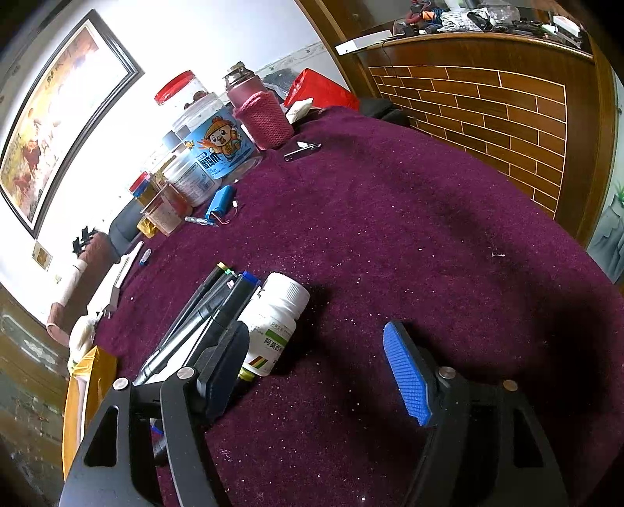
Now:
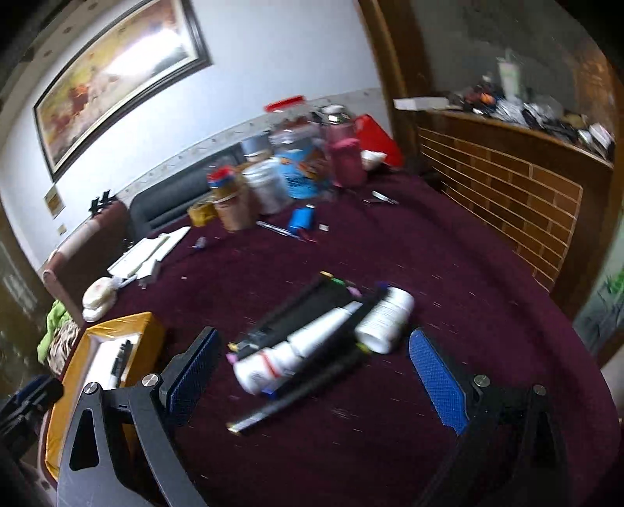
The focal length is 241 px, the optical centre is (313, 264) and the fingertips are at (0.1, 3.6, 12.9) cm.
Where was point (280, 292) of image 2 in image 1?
[188, 297]
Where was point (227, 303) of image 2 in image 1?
[154, 318]
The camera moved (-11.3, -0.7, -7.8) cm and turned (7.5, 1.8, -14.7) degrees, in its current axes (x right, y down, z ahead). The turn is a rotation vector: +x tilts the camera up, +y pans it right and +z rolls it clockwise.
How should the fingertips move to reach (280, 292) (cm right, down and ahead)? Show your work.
Match in image 1: (188, 297)
Lens distortion: too large to triangulate
Depth by eye ≈ 31.2 cm
Right of the camera = (x - centre x) × depth / focal length = (280 - 313) × 31.2 / 241 = -4.3 cm
Down from the camera = (y - centre y) × depth / focal length = (292 - 264) × 31.2 / 241 = 3.6 cm
Offset = (right, down, depth) - fingertips = (-4.3, 3.6, 31.2) - (0.1, 3.6, 12.9) = (-4.4, 0.0, 18.3) cm
Between the fingers? no
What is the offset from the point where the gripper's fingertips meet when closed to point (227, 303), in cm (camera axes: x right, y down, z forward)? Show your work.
Match in image 1: (154, 318)
Lens distortion: too large to triangulate
Depth by eye ≈ 32.3 cm
Right of the camera ≈ -12.2 cm
Down from the camera ≈ 5.5 cm
Offset = (right, down, depth) - fingertips = (-12.2, 5.5, 32.3) - (0.1, 3.6, 12.9) = (-12.3, 1.9, 19.4) cm
Between the fingers? no
